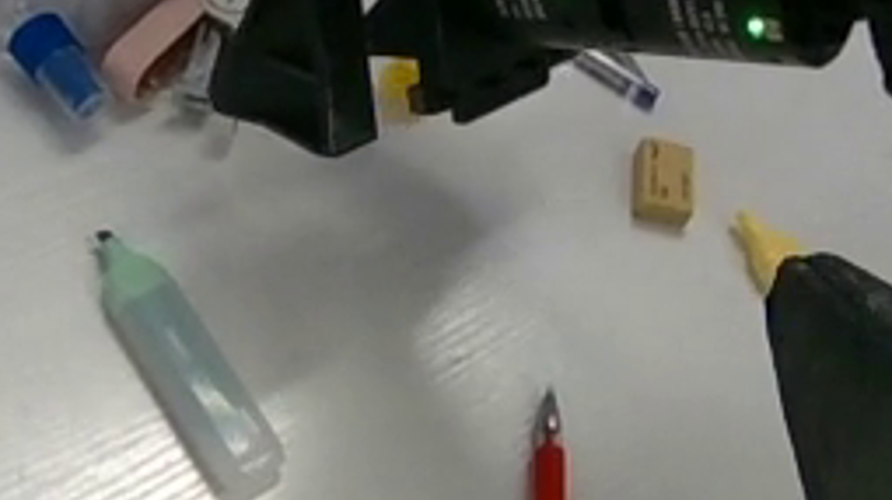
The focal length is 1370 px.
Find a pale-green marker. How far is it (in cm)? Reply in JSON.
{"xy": [169, 340], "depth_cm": 45.0}
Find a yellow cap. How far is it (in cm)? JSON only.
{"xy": [750, 225], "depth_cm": 54.4}
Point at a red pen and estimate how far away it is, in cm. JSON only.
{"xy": [550, 463], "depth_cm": 45.9}
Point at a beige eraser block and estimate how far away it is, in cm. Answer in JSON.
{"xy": [659, 162], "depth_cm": 54.5}
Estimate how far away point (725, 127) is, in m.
0.580
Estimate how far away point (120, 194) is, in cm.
49.2
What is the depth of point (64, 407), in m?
0.440
